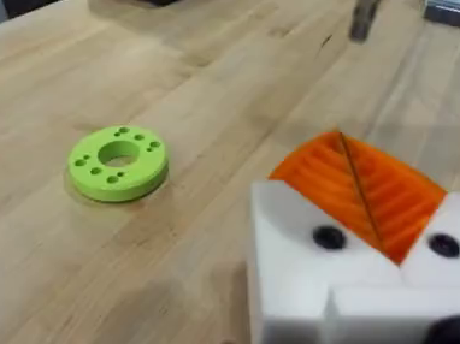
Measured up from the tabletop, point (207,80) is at 0.0 cm.
